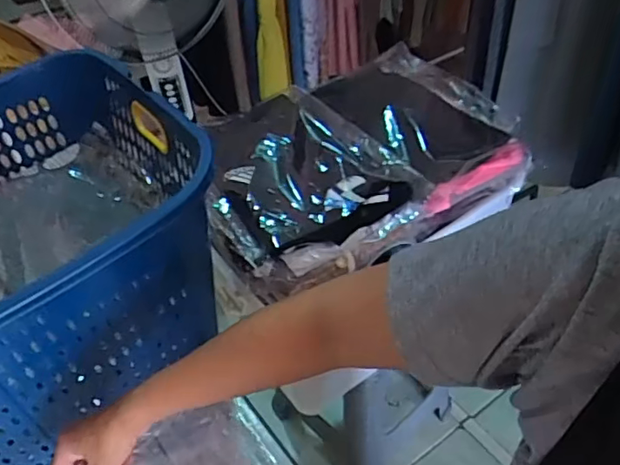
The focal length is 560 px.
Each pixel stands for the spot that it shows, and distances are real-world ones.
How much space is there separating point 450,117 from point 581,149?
1.779 ft

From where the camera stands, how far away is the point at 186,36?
1547 mm

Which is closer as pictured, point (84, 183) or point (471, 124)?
point (84, 183)

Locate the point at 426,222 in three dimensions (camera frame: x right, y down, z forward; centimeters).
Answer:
(17.3, -1.5, 83.1)

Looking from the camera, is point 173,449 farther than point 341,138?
No

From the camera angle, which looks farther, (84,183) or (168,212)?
(84,183)

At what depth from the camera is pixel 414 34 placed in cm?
251.9

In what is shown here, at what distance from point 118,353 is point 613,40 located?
3.780 feet

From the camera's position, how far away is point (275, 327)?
45.4cm

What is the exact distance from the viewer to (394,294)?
0.36 m

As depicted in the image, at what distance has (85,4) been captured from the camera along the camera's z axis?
1.38m

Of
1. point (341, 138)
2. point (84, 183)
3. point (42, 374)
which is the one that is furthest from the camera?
point (341, 138)

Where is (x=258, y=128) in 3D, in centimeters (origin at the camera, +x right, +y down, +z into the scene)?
(-8.3, -16.7, 89.3)

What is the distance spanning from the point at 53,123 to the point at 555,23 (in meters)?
0.99

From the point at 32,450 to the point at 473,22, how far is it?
1.18 m

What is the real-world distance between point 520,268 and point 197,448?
41.9 centimetres

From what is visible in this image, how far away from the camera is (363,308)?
0.44 metres

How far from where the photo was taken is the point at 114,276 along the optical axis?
52.3cm

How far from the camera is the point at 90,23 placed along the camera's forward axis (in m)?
1.35

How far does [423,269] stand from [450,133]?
0.58 metres

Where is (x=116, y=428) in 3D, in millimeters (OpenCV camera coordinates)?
(-169, 171, 486)

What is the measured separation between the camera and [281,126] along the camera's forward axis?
900 millimetres

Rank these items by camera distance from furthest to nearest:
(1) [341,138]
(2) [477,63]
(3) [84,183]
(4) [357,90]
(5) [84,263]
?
(2) [477,63]
(4) [357,90]
(1) [341,138]
(3) [84,183]
(5) [84,263]
